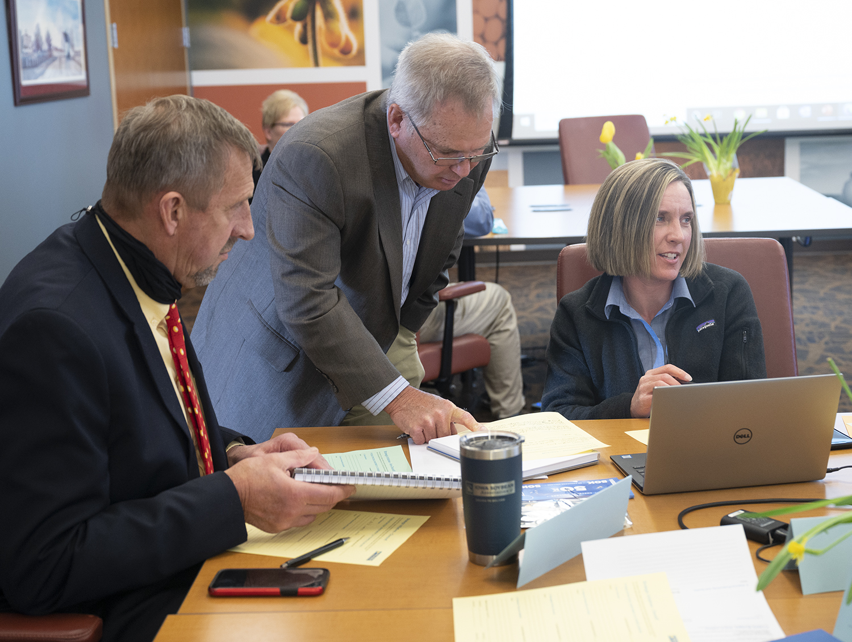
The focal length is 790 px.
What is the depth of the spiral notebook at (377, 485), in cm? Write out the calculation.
Endpoints: (296, 480), (461, 486)
True span ≈ 23.0 cm
Span in the image = sqrt((461 - 296)^2 + (486 - 480)^2) = 165 px
Distance = focal length * true span / span in the image = 790 * 23.0 / 165 = 110.1 cm
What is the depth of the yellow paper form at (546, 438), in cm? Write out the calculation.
Endpoints: (486, 424), (606, 445)
True span ≈ 22.3 cm
Span in the image = sqrt((606 - 486)^2 + (445 - 424)^2) = 122 px
Distance = focal length * true span / span in the image = 790 * 22.3 / 122 = 144.4 cm
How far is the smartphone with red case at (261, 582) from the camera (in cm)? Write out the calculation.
Endpoints: (210, 582), (327, 582)
True span ≈ 14.2 cm
Span in the image = 327 - 210 = 117 px
Distance = focal length * true span / span in the image = 790 * 14.2 / 117 = 95.9 cm
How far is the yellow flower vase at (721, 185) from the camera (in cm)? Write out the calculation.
Endpoints: (739, 169), (715, 203)
True span ≈ 18.4 cm
Span in the image = sqrt((739 - 715)^2 + (203 - 169)^2) = 42 px
Distance = focal length * true span / span in the image = 790 * 18.4 / 42 = 346.1 cm
